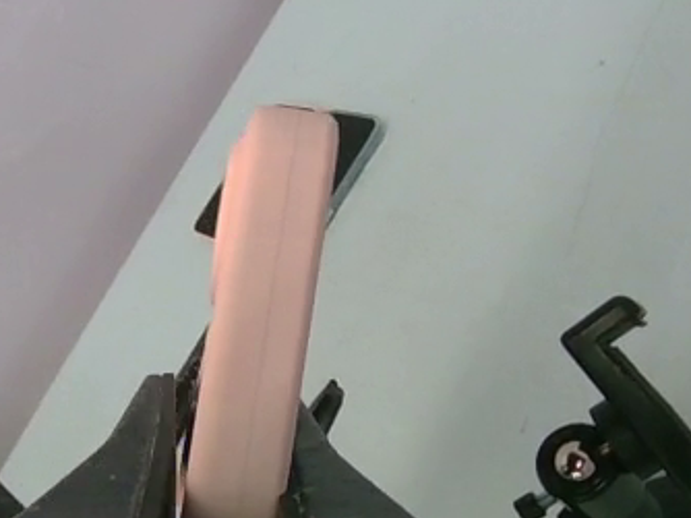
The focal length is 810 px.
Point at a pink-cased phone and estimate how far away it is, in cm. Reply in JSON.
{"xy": [284, 158], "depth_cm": 9.7}
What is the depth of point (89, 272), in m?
0.869
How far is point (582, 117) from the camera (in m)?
0.547
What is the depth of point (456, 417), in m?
0.500
